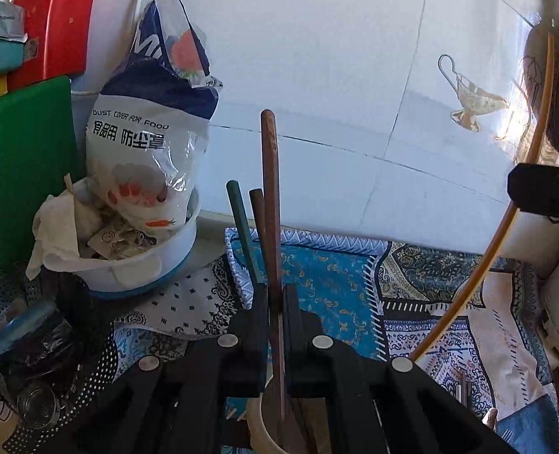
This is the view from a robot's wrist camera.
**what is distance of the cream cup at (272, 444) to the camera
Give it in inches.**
Maybe 4.3 inches.

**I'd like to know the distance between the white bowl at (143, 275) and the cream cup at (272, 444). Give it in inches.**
They're about 6.6 inches apart.

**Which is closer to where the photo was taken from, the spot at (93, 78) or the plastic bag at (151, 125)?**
The plastic bag at (151, 125), it seems.

